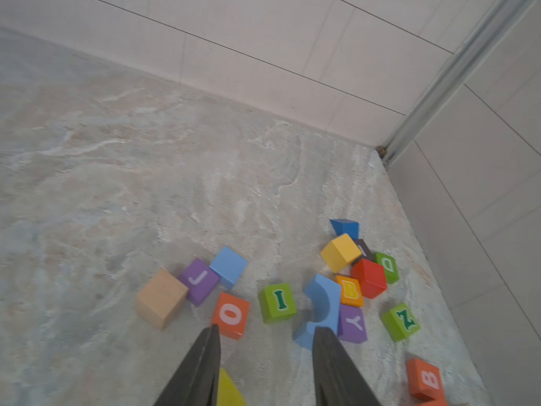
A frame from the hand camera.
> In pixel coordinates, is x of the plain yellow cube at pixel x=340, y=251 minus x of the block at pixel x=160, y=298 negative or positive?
positive
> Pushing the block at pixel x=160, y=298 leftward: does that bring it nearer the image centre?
no
